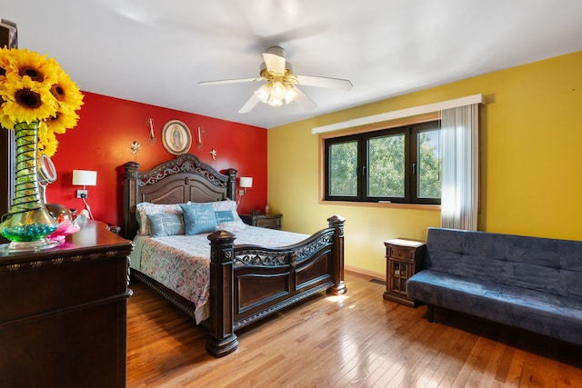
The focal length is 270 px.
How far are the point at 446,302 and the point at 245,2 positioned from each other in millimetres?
2858

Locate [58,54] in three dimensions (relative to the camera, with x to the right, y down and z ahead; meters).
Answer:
(-2.07, -1.24, 2.40)

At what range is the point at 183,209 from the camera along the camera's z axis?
3574mm

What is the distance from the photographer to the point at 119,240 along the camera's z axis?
3.00 ft

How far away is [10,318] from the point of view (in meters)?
0.68

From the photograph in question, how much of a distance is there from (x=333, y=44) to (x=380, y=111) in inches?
68.1

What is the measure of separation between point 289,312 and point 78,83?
3.42 metres

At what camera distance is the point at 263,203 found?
5.42 m

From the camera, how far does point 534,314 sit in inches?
79.5

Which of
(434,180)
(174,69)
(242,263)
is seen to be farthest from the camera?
(434,180)

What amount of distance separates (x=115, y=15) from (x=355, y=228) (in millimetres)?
3536

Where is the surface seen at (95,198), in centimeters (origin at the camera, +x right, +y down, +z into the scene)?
(-250, 6, 346)

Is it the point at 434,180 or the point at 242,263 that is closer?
the point at 242,263

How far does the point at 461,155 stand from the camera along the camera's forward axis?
2975 millimetres

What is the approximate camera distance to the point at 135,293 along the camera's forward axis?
10.7 ft

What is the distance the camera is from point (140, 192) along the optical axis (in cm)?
368

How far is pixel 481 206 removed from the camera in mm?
2928

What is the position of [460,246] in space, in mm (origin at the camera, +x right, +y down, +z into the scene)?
(1748, 544, 2783)

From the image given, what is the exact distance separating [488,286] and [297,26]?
2733 millimetres

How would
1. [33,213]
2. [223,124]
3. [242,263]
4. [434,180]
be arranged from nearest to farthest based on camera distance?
1. [33,213]
2. [242,263]
3. [434,180]
4. [223,124]

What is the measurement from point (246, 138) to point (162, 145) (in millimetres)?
1547

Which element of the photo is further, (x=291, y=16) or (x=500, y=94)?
(x=500, y=94)
